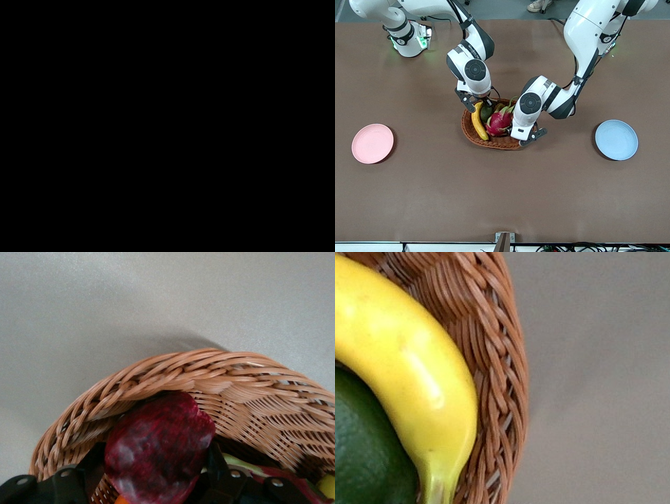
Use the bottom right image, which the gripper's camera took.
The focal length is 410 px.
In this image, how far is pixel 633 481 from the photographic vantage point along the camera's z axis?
0.262m

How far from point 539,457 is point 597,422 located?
0.041 m

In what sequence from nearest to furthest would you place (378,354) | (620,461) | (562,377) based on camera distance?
1. (378,354)
2. (562,377)
3. (620,461)

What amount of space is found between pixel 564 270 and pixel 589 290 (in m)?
0.019

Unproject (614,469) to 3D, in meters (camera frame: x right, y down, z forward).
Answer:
(0.069, 0.057, 0.257)

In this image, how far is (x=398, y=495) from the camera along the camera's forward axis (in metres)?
0.150

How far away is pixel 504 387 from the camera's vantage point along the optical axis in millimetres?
160

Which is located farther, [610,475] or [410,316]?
[610,475]

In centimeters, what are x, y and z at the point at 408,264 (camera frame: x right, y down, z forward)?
(-3.9, -4.6, 16.7)

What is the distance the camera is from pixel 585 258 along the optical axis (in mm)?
224

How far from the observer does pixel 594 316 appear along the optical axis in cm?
23.3

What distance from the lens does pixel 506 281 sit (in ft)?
0.496

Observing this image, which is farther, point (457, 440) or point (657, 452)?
point (657, 452)

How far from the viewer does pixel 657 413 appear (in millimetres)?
255

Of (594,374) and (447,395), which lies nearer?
(447,395)

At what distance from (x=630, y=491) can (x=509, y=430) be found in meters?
0.133

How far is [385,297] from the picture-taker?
0.460 feet

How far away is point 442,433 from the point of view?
145 millimetres

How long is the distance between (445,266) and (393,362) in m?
0.041

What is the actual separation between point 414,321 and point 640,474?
0.187 m

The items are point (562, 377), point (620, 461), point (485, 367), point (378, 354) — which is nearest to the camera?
point (378, 354)

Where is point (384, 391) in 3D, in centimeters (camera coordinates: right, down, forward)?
(-4.2, 0.5, 14.2)

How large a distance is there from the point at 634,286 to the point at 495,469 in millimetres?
136
